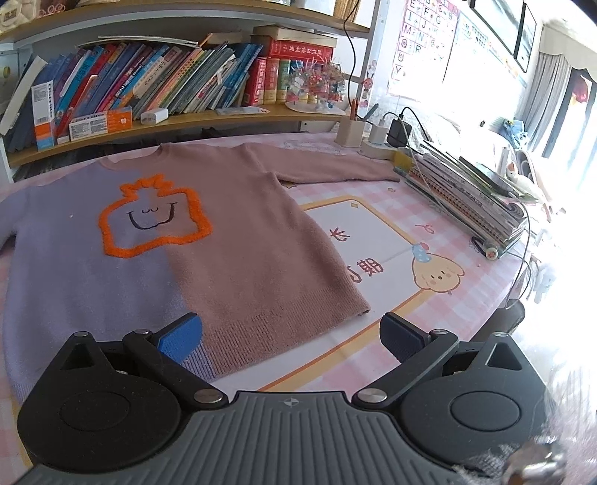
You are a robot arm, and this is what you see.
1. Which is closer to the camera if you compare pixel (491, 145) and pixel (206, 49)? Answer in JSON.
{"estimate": "pixel (206, 49)"}
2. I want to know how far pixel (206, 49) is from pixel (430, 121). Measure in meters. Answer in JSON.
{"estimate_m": 1.091}
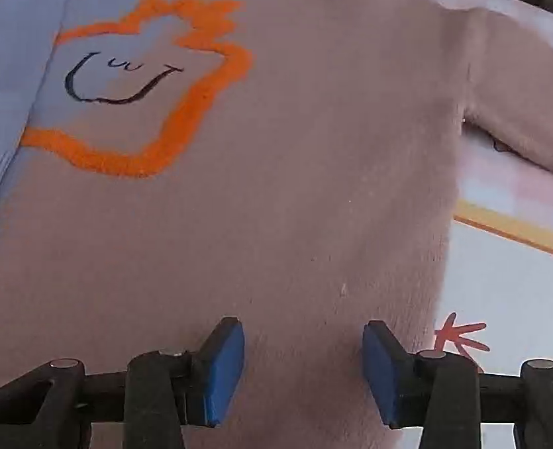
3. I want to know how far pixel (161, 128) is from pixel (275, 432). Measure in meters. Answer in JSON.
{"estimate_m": 0.155}
